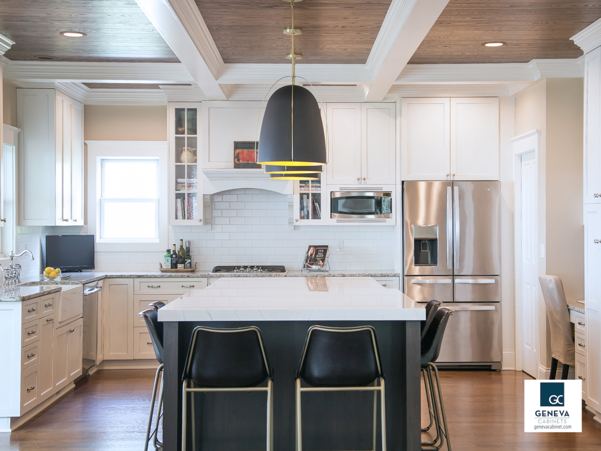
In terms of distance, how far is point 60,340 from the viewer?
415 cm

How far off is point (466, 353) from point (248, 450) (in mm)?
2870

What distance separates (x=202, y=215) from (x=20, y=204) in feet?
5.65

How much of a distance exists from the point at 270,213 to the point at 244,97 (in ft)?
4.25

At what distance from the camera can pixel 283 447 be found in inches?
117

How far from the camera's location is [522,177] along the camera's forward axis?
5.07 m

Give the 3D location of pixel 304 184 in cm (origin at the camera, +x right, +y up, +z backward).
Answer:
(4, 43, -534)

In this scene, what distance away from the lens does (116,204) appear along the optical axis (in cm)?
580

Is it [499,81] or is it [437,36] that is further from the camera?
[499,81]

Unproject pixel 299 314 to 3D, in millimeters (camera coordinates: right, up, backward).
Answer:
(-3, -452, -2590)

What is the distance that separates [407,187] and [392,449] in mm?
2796

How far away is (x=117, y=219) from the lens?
19.1ft

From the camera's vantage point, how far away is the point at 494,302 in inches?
201

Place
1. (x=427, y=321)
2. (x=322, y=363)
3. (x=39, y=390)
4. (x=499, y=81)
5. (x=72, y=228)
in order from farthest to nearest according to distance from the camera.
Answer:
(x=72, y=228)
(x=499, y=81)
(x=39, y=390)
(x=427, y=321)
(x=322, y=363)

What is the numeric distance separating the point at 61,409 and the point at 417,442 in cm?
281

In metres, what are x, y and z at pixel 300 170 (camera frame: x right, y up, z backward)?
(0.00, 0.36, -3.38)

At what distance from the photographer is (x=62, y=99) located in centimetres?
510

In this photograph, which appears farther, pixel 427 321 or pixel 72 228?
pixel 72 228

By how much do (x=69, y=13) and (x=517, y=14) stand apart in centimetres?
304

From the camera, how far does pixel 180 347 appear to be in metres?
2.82

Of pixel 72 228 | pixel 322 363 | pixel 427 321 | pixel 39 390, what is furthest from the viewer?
pixel 72 228

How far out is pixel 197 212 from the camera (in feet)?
17.6

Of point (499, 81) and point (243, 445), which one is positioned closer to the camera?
point (243, 445)
